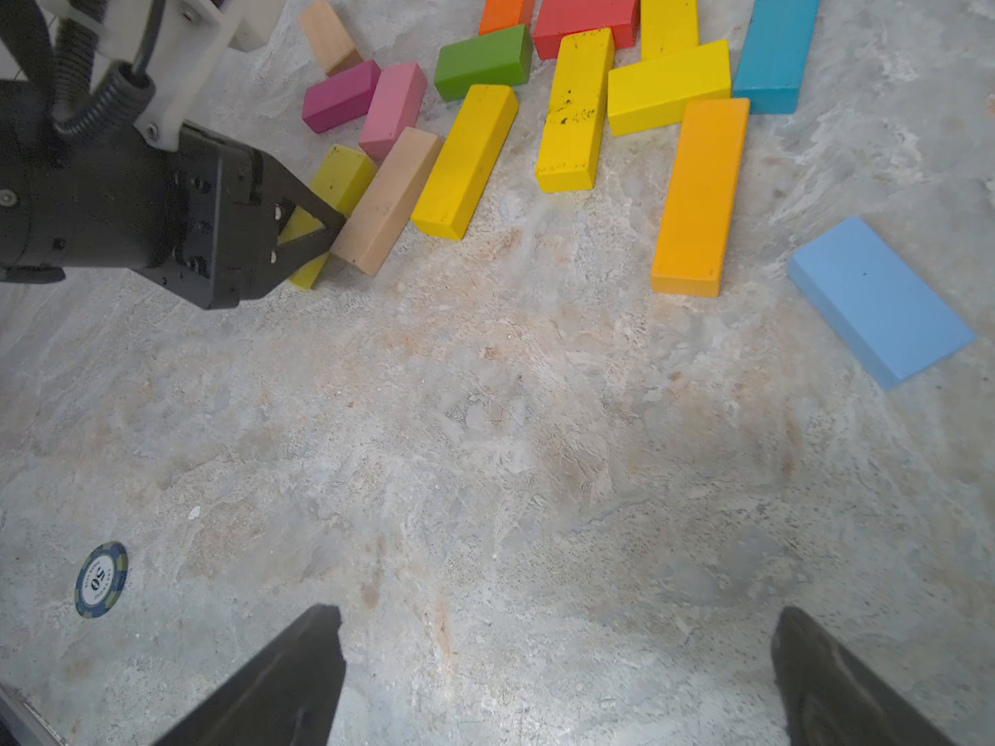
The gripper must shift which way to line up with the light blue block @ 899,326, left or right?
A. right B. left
A. right
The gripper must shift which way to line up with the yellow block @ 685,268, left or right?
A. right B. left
A. right
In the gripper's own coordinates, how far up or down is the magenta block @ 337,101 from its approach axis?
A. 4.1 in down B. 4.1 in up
B. 4.1 in up
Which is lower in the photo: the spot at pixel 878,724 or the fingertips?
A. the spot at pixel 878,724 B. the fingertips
A. the spot at pixel 878,724
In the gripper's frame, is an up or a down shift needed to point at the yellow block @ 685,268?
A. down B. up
B. up
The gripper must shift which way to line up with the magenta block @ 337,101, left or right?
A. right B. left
B. left
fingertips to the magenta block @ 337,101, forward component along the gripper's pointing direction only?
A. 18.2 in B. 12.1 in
B. 12.1 in
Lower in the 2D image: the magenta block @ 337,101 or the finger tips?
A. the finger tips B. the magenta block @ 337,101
A. the finger tips
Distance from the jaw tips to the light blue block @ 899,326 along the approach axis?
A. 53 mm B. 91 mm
B. 91 mm
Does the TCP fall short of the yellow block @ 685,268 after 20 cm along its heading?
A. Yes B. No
B. No
